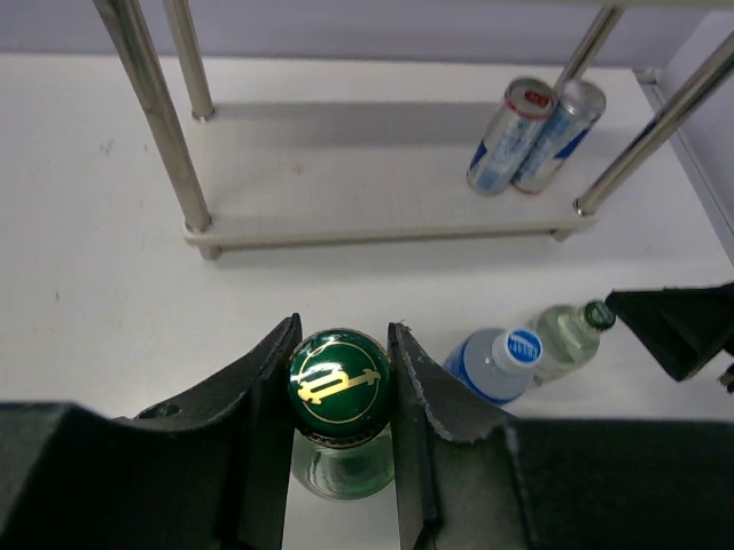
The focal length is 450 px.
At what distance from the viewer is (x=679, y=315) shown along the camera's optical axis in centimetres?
30.0

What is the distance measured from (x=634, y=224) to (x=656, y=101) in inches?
12.36

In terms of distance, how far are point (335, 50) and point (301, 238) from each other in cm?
37.4

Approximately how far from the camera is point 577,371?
1.744 feet

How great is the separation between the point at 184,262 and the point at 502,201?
1.281 ft

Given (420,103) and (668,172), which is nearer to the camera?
(420,103)

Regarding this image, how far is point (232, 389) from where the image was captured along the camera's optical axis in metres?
0.087

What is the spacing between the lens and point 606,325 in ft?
1.226

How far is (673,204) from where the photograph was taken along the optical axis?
666mm

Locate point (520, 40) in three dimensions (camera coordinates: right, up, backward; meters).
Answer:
(0.253, 0.389, -0.728)

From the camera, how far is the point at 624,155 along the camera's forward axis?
472 mm

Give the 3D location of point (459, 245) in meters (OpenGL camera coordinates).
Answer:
(0.123, 0.042, -0.588)

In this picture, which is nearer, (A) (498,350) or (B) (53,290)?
(A) (498,350)

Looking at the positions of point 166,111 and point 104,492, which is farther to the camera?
point 166,111

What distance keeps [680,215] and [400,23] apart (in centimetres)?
50.7

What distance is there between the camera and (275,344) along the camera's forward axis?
0.125 meters

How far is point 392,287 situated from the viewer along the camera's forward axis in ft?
1.807

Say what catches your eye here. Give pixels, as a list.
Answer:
- green glass bottle (338, 391)
